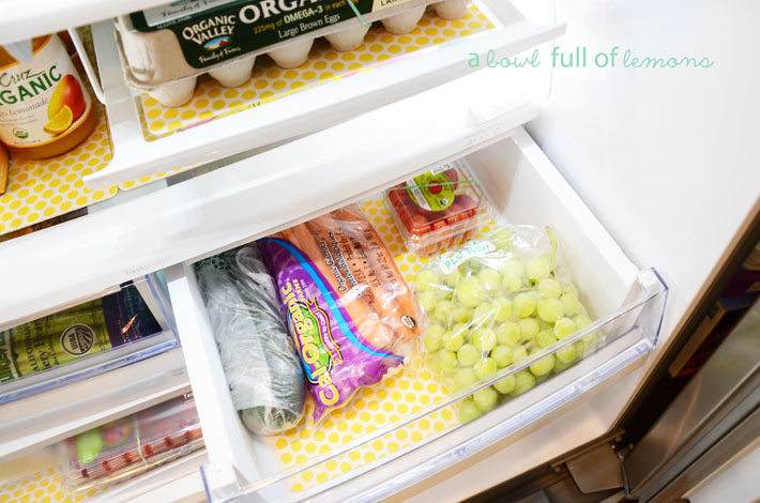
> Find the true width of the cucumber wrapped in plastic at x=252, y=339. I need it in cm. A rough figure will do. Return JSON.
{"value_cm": 7}
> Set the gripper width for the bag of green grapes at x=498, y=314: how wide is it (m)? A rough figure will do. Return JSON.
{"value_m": 0.19}
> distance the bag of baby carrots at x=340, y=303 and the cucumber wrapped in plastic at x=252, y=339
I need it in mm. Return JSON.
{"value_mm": 92}
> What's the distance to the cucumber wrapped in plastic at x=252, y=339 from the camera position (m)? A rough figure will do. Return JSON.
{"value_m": 0.79}
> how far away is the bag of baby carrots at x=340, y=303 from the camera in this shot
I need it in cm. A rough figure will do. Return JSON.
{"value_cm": 82}
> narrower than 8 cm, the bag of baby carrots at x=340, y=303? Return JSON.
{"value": false}
